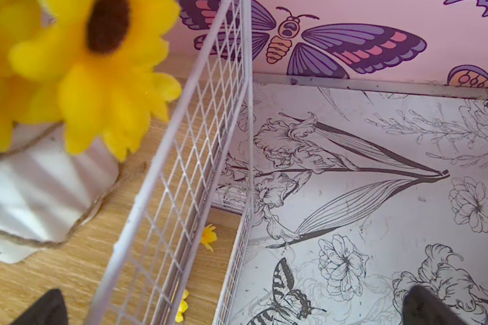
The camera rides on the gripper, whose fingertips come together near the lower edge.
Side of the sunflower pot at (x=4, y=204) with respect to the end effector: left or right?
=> Left
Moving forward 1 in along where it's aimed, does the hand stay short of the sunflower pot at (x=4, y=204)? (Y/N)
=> Y
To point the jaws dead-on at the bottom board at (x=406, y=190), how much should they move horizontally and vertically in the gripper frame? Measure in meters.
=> 0.213 m to the right; 0.183 m down
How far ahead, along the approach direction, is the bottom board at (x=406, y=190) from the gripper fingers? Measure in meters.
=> 0.282 m
